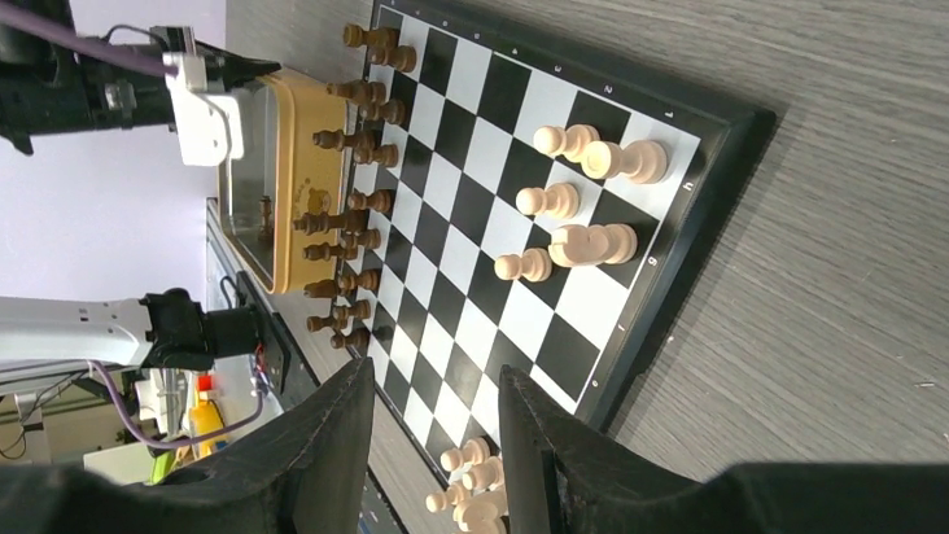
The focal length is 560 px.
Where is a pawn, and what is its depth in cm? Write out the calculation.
Position in the image: (476, 447)
Endpoints: (440, 461), (489, 447)
Span in the image = sqrt((489 - 440)^2 + (461 - 447)^2) = 51 px
True span ≈ 3.1 cm
Depth = focal length * true span / span in the image = 560 * 3.1 / 51 = 34.0 cm
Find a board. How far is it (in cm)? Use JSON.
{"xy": [503, 81], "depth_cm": 27.9}
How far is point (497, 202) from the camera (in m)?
0.29
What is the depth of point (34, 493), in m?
0.03
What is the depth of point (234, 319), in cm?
71.7
